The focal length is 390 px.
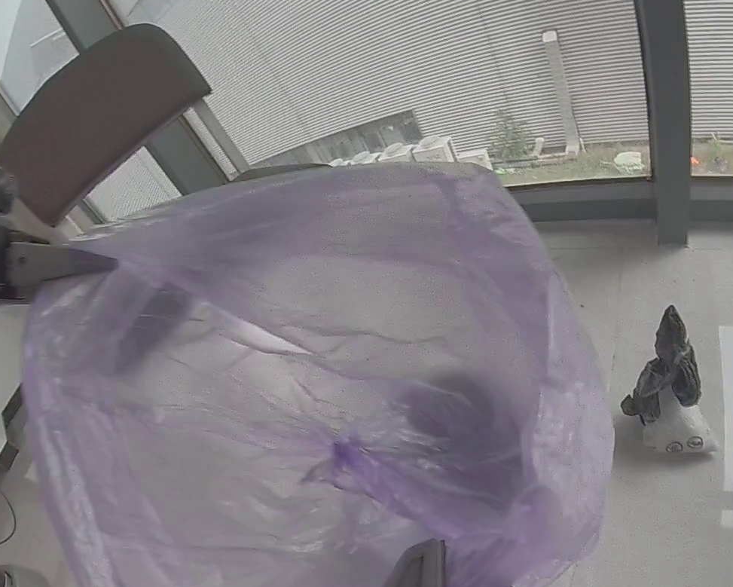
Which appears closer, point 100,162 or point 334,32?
point 100,162

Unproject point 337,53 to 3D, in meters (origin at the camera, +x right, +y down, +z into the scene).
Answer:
(-0.085, -0.577, 0.893)

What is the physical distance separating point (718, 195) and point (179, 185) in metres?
1.51

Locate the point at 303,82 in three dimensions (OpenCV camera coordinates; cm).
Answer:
(-17.7, -55.6, 99.8)

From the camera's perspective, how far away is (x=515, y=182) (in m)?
0.91

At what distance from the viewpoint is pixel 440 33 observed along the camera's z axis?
747 mm

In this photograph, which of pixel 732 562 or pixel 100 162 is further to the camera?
pixel 100 162

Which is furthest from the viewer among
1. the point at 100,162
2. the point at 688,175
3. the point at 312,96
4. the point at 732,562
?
the point at 312,96

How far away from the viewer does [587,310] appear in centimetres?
63.8

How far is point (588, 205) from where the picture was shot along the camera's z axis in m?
0.78

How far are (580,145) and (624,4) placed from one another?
30.9 centimetres

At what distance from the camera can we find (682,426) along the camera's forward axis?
15.03 inches

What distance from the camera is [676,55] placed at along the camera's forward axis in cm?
42.6

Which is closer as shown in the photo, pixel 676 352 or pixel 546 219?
pixel 676 352

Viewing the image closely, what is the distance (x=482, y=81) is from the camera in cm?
77.9

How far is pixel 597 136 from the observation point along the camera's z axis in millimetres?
719

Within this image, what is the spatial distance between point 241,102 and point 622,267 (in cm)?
113.2

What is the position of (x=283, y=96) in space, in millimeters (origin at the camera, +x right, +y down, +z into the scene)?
(-243, -549, 1065)

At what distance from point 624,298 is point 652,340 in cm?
10.7

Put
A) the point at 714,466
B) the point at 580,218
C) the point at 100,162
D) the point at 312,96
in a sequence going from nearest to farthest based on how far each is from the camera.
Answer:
the point at 714,466, the point at 100,162, the point at 580,218, the point at 312,96

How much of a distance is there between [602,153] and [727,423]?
0.60 meters

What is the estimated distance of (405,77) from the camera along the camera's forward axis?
861mm

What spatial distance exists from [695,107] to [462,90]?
0.49 meters
